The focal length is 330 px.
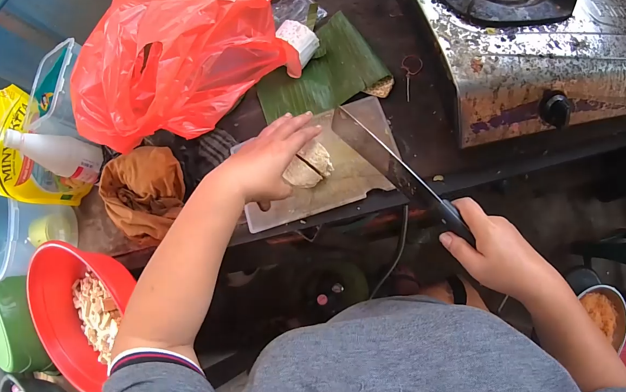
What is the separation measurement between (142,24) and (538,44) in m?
0.44

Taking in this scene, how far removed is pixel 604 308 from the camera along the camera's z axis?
1.957ft

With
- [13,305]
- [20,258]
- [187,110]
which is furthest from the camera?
[13,305]

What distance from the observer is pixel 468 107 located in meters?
0.34

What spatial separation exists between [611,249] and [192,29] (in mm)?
1728

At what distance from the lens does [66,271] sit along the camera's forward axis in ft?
1.83

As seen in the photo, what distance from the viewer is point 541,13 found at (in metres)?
0.31

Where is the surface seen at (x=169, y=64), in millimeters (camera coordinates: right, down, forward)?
(-121, -112, 248)

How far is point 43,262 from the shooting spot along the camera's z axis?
0.52 metres

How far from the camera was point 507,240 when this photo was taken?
0.28 metres

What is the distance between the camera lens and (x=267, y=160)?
0.38 m

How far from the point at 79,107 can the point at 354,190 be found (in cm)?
36.2

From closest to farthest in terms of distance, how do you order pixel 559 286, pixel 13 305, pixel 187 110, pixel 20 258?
pixel 559 286, pixel 187 110, pixel 20 258, pixel 13 305

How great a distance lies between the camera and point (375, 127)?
457 mm

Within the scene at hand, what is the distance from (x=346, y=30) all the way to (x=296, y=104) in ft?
0.48

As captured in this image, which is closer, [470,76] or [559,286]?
[559,286]

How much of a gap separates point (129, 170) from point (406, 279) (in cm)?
101.2

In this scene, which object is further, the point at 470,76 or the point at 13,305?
the point at 13,305

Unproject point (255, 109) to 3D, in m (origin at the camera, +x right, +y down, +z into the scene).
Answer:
(-0.095, -0.142, 0.533)

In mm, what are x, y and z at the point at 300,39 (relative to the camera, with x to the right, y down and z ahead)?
(-18, -234, 462)

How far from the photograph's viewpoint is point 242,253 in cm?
136.2

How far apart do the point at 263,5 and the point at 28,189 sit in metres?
0.54
